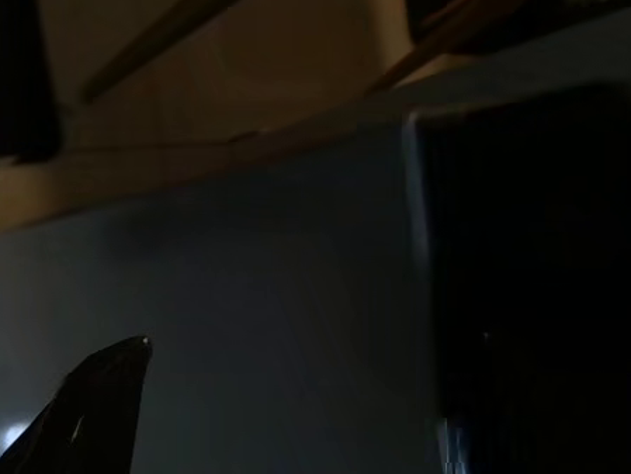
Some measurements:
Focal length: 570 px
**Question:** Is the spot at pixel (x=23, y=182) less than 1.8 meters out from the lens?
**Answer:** yes

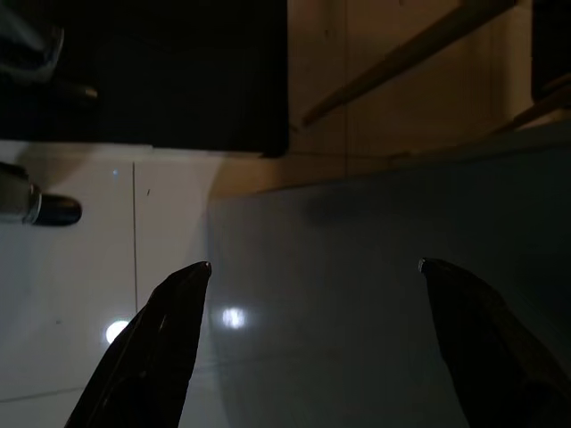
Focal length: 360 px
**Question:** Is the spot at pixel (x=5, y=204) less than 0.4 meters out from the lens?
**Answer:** no

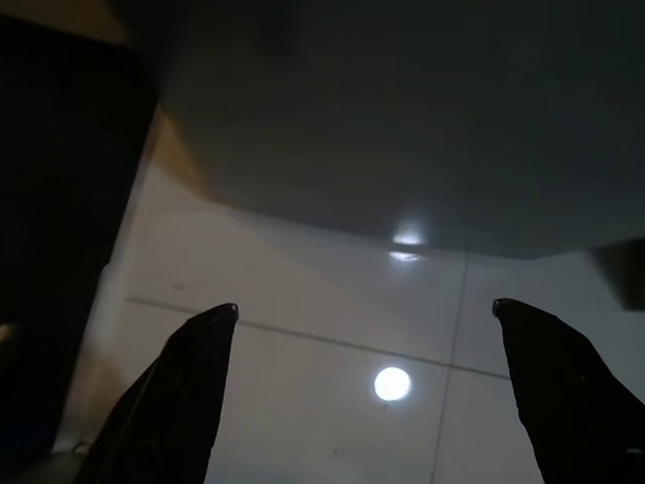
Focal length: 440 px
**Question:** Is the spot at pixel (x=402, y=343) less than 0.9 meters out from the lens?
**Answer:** yes

